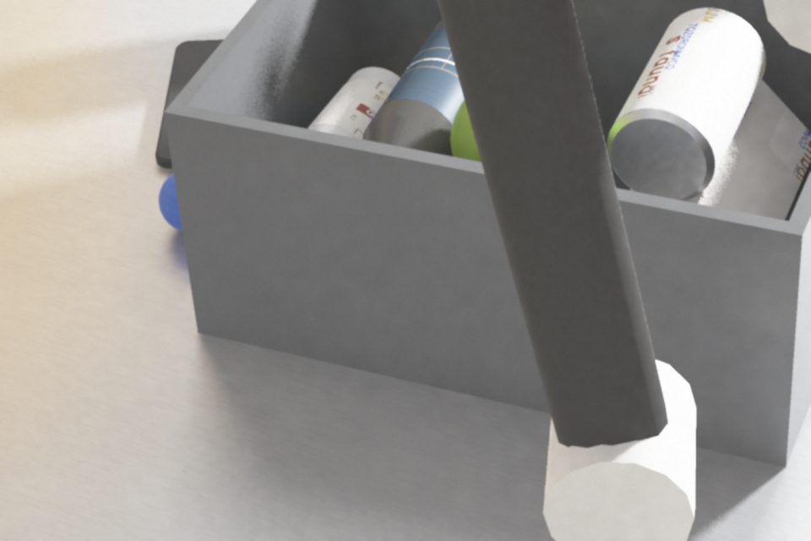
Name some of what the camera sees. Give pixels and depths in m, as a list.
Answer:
- can (687, 105): 1.276 m

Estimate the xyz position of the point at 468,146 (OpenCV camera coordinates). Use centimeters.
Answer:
(3.7, -7.3, 129.1)

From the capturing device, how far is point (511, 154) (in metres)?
0.937

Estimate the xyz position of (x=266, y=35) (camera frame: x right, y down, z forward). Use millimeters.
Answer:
(-87, -147, 1379)

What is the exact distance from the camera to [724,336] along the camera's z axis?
122.8 centimetres

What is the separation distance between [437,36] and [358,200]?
173mm

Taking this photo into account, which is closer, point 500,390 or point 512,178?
point 512,178

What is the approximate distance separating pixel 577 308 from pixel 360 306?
35.4cm

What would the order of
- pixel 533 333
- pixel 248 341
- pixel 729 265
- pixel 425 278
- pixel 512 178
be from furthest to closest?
pixel 248 341 > pixel 425 278 > pixel 729 265 > pixel 533 333 > pixel 512 178

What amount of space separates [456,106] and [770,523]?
1.046ft

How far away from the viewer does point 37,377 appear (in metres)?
1.370

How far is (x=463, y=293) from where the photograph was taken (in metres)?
1.285

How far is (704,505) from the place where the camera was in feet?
4.102

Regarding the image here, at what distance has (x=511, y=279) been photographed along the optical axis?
1263 millimetres

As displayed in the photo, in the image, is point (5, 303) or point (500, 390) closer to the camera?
point (500, 390)

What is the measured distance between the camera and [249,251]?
52.43 inches

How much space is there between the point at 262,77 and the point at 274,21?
0.119 ft

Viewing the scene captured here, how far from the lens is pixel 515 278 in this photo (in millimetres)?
998
